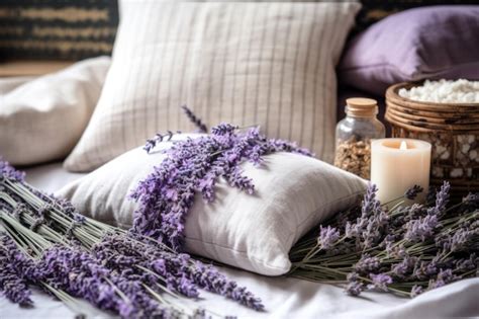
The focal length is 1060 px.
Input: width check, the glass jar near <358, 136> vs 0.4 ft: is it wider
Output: No
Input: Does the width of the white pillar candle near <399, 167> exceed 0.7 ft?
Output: No
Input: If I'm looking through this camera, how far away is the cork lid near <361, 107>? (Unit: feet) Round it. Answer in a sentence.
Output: That's 5 ft.
